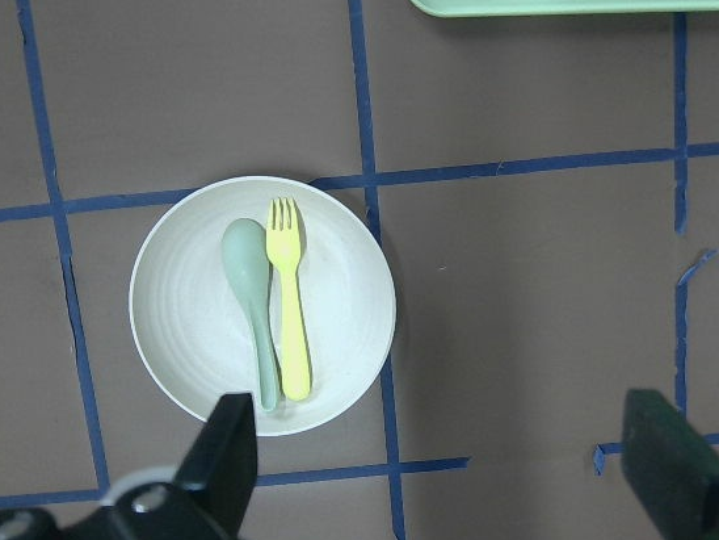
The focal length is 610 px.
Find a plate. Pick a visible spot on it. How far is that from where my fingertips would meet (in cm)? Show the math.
Where the fingertips would meet: pixel (437, 409), depth ≈ 15.9 cm
Plate: pixel (344, 302), depth ≈ 48.0 cm
Forward = object depth − fingertip depth = 48.0 − 15.9 = 32.1 cm
Right of the fingertips ≈ -5.0 cm
Down from the fingertips ≈ -0.5 cm
Total distance = √(forward² + right² + down²) = √(32.1² + (-5.0)² + (-0.5)²) = 32.5 cm
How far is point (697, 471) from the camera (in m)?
0.11
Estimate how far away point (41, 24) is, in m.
0.44
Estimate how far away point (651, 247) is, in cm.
47.9
